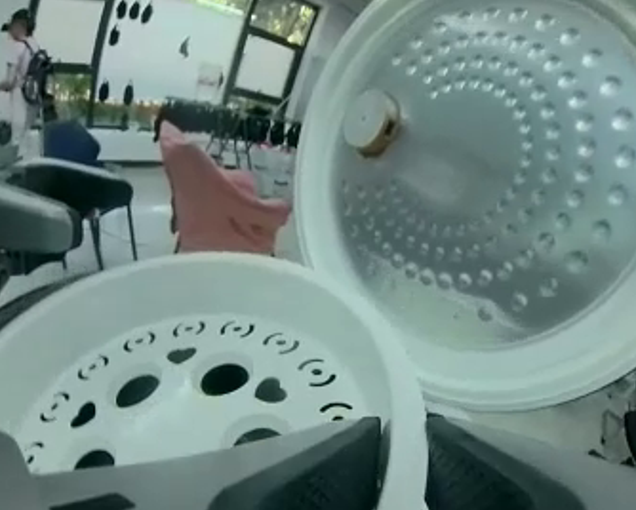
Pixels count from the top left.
How far back from the surface at (391, 311) is the surface at (145, 240) along the optical axis? No need to be exact.

Approx. 2.2 metres

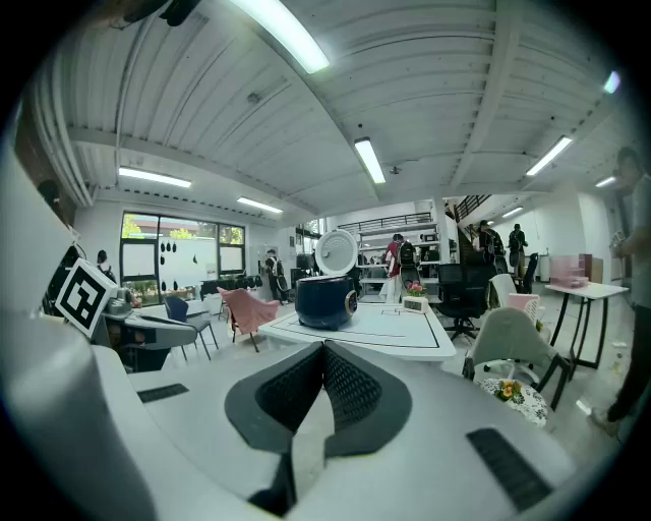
How far back from the surface at (331, 249) is the surface at (217, 161) along the optical axis? No need to be exact.

Approx. 1.1 metres

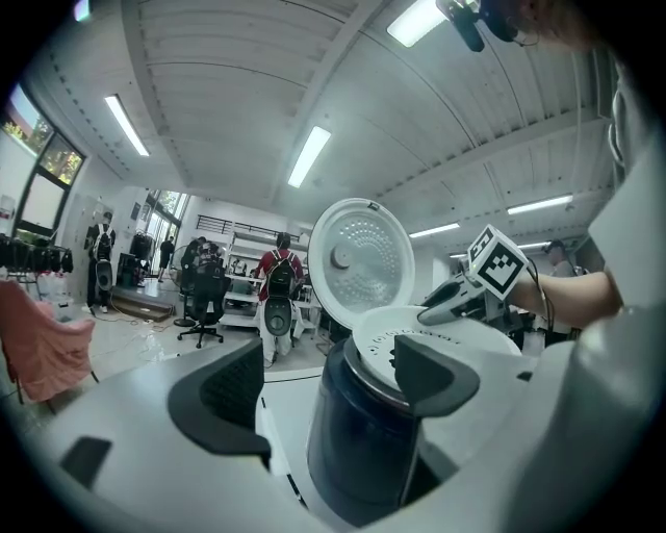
How far back from the surface at (387, 238) is the surface at (231, 186) along the optical axis? No need to be exact.

Approx. 2.6 metres

